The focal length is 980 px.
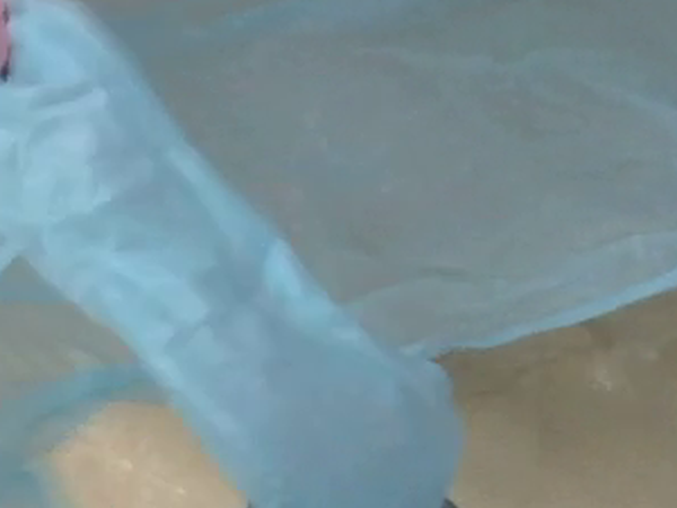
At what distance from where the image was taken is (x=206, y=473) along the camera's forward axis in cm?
30.9

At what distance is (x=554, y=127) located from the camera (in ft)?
0.79

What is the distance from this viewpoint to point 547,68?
245 mm

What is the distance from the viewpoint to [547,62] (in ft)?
0.81

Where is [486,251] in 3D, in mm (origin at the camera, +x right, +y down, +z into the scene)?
(36, 0, 236)

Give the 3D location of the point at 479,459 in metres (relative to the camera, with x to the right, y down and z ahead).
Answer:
(0.041, 0.060, 0.282)

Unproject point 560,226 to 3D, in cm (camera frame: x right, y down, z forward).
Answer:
(5.3, -0.6, 23.5)

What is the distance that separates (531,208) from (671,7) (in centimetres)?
6.5

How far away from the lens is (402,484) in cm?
11.5

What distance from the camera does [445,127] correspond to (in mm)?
239

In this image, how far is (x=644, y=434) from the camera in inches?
10.58

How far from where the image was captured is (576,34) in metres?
0.25

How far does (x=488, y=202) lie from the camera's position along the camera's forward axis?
238 mm
